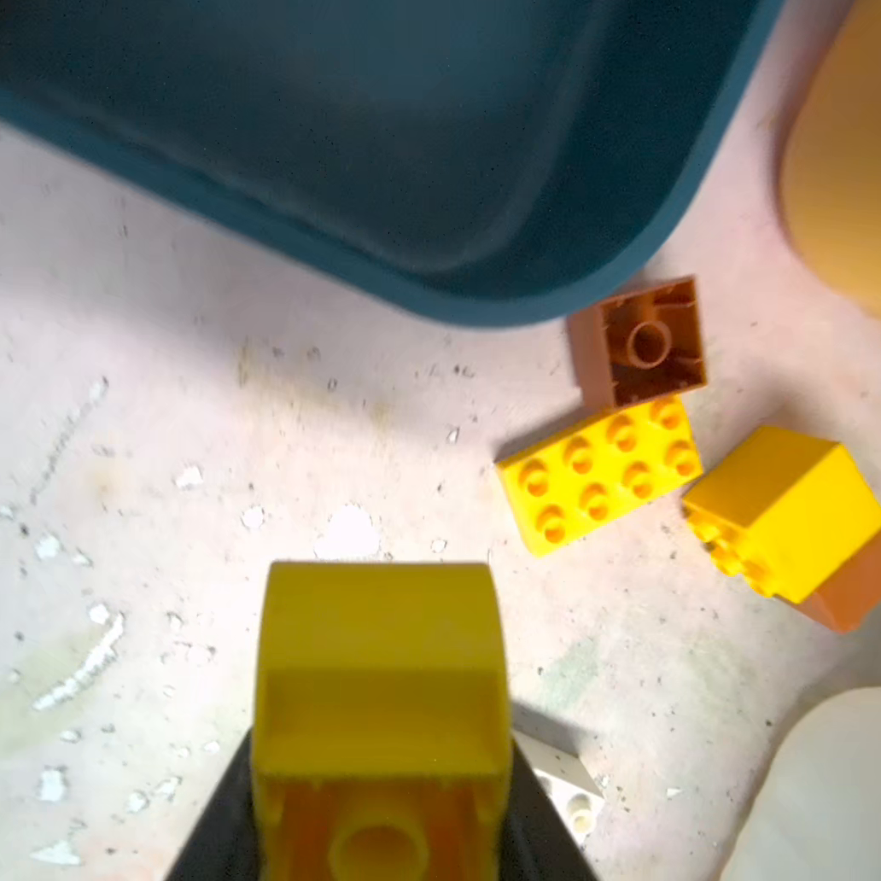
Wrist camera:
Seen from the camera, which direction should I sweep my arm to get from the yellow lego at 620,459 over to the yellow brick at 381,704: left or right?
Answer:
Left
If the brown lego at 637,335 got shoved toward the yellow brick at 381,704, would it move to the right from the camera's view?
Answer:
No
